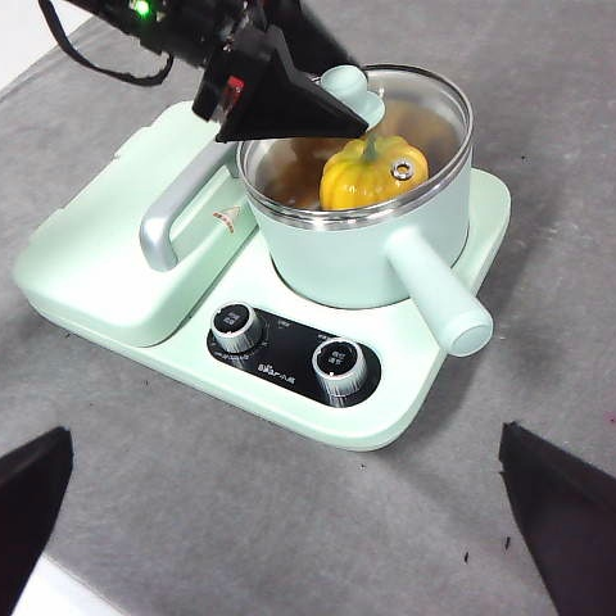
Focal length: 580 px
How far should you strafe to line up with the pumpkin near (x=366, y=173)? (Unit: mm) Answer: 58 mm to the right
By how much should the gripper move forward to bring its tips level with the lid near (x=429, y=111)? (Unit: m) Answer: 0.307 m
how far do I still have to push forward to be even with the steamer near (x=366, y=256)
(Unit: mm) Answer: 247 mm
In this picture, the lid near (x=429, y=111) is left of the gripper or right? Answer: right
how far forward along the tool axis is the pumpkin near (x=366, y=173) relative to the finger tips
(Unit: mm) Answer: 317 mm
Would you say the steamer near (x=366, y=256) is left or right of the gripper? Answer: right
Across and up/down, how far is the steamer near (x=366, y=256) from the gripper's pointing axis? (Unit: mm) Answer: 51 mm to the right; 30 mm down
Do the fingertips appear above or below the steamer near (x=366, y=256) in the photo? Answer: below
